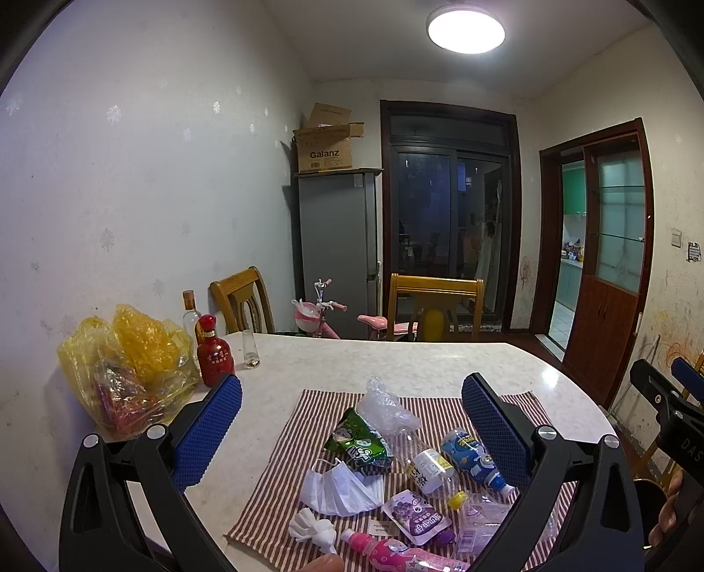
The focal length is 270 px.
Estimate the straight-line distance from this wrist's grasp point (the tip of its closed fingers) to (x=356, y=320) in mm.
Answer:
1998

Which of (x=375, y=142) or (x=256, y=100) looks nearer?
(x=256, y=100)

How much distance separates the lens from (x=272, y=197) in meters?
1.65

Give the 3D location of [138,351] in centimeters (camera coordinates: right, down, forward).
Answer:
(-48.0, 12.0, 46.3)

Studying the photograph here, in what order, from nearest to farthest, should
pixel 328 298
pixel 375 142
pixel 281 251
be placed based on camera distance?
1. pixel 281 251
2. pixel 328 298
3. pixel 375 142

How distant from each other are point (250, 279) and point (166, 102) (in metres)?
0.95

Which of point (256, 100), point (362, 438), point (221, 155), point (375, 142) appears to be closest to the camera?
point (362, 438)

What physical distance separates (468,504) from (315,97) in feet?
10.56

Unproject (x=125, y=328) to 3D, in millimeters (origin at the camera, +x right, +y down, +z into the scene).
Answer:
(-522, 70, 461)

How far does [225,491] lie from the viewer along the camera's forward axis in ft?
1.11

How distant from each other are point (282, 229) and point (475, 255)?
2.14 m

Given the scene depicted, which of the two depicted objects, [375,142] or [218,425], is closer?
[218,425]

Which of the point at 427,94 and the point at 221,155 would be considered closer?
the point at 221,155

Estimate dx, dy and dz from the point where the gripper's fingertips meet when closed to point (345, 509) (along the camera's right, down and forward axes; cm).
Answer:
(-0.9, 28.1, 18.5)

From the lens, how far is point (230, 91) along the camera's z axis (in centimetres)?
95.3

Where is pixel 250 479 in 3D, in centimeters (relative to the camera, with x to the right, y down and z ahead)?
(-17.9, 32.2, 37.8)

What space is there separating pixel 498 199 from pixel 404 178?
3.625ft

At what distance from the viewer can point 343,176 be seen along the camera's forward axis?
1850mm

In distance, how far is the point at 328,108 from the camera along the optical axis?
189.8 cm

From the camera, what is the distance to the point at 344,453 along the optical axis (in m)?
0.41

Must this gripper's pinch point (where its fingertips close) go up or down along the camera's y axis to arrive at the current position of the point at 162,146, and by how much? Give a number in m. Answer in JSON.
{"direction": "up", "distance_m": 0.554}

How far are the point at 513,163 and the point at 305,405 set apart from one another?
9.891ft

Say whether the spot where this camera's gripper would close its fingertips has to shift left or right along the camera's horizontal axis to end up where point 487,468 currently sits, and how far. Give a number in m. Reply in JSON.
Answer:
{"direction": "right", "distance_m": 0.222}

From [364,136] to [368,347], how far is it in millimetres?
2336

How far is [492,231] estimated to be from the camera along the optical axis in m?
2.71

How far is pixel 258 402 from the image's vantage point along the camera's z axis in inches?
23.77

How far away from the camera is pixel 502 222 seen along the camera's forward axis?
2.62m
